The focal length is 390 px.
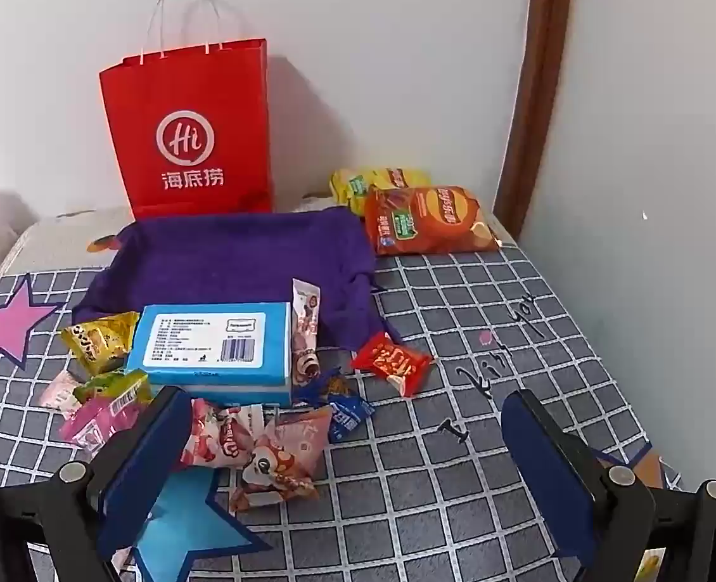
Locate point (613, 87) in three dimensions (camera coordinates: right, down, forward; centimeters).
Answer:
(39.3, -30.5, 43.9)

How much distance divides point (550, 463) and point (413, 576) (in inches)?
9.66

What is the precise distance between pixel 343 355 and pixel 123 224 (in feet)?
1.51

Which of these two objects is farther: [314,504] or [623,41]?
[623,41]

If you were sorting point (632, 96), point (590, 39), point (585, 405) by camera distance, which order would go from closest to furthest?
point (585, 405), point (632, 96), point (590, 39)

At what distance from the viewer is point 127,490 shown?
2.59 inches

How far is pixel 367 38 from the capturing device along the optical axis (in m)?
0.53

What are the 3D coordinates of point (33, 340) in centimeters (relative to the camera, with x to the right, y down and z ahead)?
(-41.8, 6.8, 37.2)

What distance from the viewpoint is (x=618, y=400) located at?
0.36m

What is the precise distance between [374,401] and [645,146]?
50.1 centimetres

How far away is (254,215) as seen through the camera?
540mm

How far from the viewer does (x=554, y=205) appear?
65.4 cm

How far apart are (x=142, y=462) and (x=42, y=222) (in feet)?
2.53

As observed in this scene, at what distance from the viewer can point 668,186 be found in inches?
15.22

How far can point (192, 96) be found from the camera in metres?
0.43

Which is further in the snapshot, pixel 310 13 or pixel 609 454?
pixel 310 13

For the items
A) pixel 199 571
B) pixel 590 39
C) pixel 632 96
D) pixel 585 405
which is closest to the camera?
pixel 199 571

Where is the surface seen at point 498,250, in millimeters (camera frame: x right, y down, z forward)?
(216, -61, 571)

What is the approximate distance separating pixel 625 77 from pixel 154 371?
70.1cm

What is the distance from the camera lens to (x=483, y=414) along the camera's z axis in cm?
35.7

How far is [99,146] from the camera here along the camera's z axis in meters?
0.54

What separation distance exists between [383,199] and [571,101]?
1.277ft
